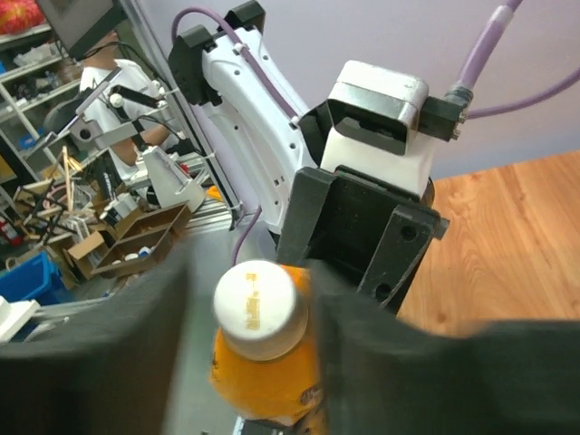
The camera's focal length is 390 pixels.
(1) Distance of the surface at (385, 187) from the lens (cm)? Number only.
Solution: 21.6
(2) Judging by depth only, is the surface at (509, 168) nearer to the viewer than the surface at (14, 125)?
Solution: yes
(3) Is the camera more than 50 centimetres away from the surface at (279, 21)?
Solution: yes
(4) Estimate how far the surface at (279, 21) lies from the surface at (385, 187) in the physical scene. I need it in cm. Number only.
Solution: 59.1
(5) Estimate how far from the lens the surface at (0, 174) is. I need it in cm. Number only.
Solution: 402.9
